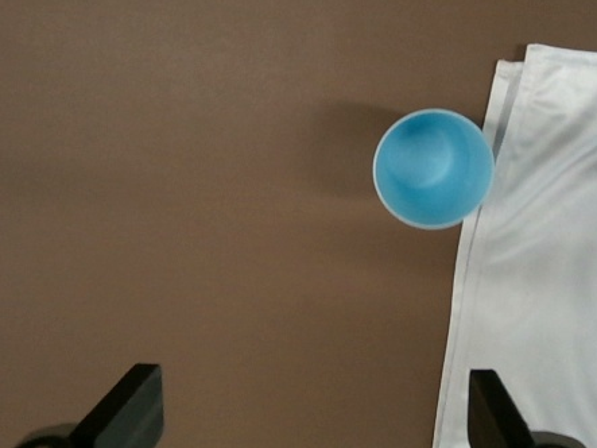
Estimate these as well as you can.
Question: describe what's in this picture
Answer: A blue cup seen from above by a white cloth on a plain brown surface, with two dark gripper fingers at the bottom.

Question: Estimate the true distance between the blue cup seen at (433, 168) and the surface at (423, 123). Measure in inches. Leave out the unit.
Answer: 1.6

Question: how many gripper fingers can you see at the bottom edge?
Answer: Two.

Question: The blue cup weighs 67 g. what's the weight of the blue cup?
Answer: The blue cup weighs 67 g.

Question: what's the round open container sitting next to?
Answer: It's at the left edge of the white cloth, slightly overlapping it in view.

